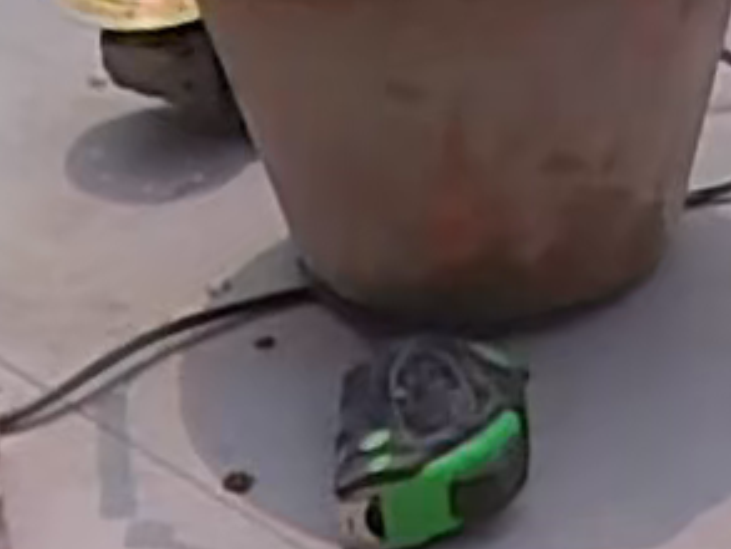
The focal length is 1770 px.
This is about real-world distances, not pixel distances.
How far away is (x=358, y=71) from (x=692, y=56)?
160 millimetres

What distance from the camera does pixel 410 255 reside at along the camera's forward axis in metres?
0.767

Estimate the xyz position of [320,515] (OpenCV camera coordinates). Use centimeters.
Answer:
(-1.8, 9.7, 71.2)

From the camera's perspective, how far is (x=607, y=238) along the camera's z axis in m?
0.789

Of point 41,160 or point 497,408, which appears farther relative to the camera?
point 41,160

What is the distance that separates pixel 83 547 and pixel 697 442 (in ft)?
0.847

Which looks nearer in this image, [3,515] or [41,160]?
[3,515]

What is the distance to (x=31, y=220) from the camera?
0.902 meters

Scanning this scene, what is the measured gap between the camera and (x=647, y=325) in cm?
80.2

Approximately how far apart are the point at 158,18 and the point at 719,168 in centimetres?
29.3

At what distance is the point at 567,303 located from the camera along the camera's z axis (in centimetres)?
80.3

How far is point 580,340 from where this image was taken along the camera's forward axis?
790 millimetres

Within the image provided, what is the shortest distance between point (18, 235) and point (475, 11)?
31.2 centimetres

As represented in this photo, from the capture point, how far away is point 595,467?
0.730 metres

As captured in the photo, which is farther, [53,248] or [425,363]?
[53,248]

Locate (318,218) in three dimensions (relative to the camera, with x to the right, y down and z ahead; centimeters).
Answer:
(-2.0, -2.4, 76.2)

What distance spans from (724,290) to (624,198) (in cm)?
7.9

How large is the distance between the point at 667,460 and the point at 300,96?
21.5 cm

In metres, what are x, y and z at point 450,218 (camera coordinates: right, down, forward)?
(0.036, -0.024, 0.752)

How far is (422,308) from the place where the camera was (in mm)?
788

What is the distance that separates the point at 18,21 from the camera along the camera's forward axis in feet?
3.458
